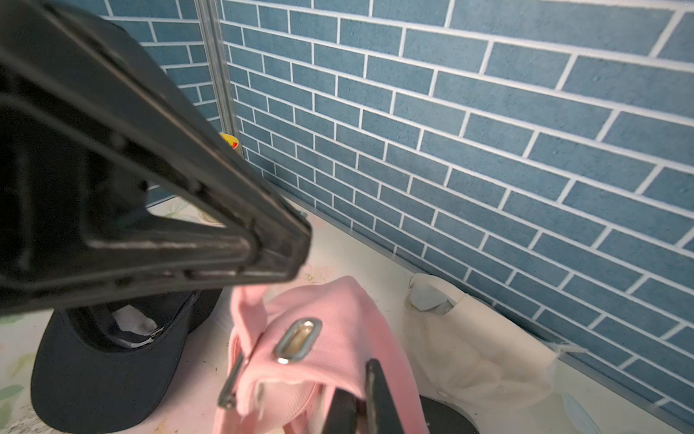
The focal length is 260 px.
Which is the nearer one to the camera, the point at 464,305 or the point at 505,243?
the point at 464,305

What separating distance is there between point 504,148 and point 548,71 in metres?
0.096

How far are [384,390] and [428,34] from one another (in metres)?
0.428

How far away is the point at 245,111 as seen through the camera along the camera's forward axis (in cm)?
71.2

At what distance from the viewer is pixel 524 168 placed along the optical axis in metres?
0.366

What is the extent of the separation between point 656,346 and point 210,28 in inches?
39.40

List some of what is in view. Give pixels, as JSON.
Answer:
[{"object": "metal buckle", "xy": [230, 382]}]

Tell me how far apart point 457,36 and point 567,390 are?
0.510 meters

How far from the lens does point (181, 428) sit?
0.318 meters

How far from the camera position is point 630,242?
32.5 cm

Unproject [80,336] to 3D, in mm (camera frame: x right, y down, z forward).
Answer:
(-348, 145, 346)

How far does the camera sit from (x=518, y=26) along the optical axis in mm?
311

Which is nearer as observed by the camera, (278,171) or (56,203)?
(56,203)

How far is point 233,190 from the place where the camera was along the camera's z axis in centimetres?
6.3

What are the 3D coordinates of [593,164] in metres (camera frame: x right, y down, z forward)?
(0.311, -0.062, 0.317)

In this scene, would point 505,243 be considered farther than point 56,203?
Yes

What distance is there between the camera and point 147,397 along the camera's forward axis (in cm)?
31.2

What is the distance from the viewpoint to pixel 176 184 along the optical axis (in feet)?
0.205
